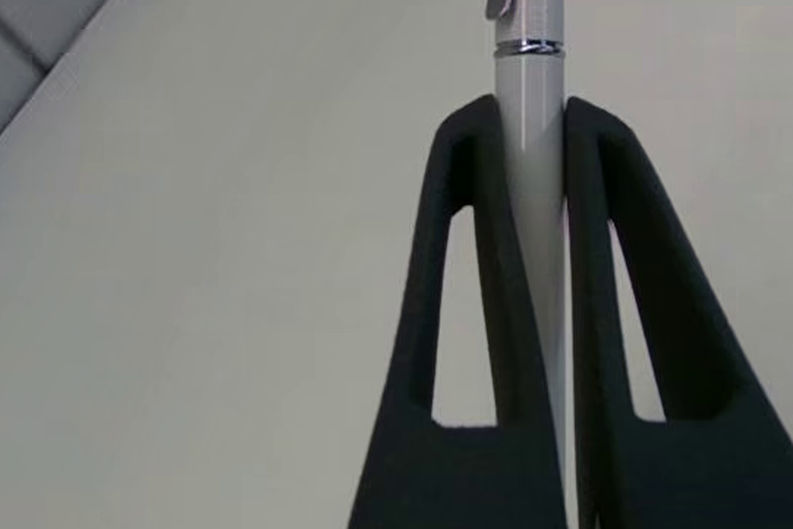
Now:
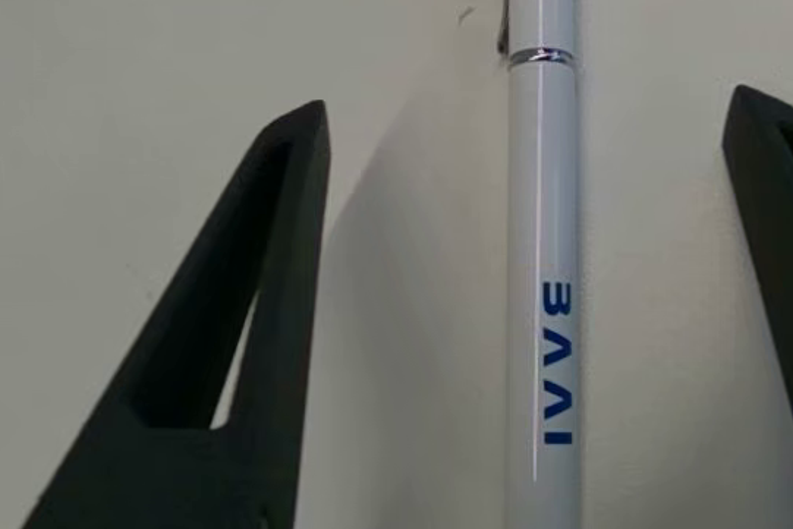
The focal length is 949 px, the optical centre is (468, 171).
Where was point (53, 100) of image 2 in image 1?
[87, 437]
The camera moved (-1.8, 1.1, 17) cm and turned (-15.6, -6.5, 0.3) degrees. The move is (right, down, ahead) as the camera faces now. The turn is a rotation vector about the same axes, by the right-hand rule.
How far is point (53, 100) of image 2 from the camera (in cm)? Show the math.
In image 1: (87, 437)
Lens distortion: small
Without the rotation = (87, 437) rotated by (15.6, 6.5, -0.3) degrees = (219, 169)
Shift in x = 219 - 53 = 166 px
Pixels from centre = 219 - 468 = -249 px
Depth = (focal length * move right - pixels from centre * move ahead) / shift = (949 * (-1.8) - (-249) * 17) / 166 = (-1708.2 - (-4233)) / 166 = 2524.8 / 166 = 15.2 cm
